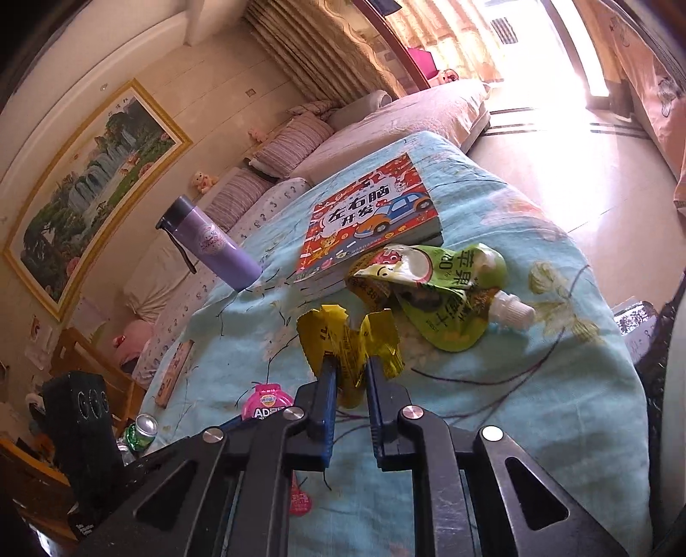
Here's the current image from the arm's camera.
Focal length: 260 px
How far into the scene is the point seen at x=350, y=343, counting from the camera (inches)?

4.7 inches.

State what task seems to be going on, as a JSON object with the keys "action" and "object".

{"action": "picking up or placing", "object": "crumpled yellow item"}

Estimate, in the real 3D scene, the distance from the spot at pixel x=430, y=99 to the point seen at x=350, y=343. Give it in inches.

61.2 inches.

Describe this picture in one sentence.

A black two-fingered gripper is at a crumpled yellow item above a table with a blue floral cloth, which also holds a purple bottle, a children's book and a green pouch, in a living room with sofas and a framed landscape picture.

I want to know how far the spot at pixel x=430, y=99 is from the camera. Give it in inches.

44.0 inches.

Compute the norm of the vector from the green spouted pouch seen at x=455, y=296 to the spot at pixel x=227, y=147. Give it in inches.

102.0 inches.

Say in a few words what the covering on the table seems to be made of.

Printed fabric

